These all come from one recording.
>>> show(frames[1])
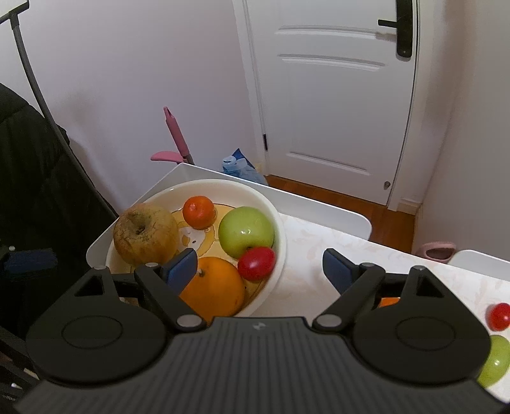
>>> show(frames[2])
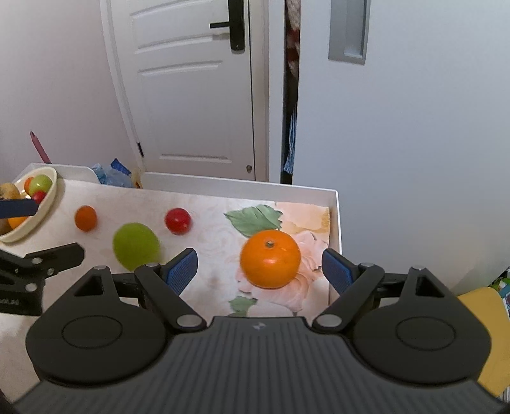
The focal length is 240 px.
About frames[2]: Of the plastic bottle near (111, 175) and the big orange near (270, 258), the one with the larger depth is the plastic bottle.
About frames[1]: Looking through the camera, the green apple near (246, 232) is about 8.5 inches away.
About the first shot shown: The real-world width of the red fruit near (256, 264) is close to 1.3 inches.
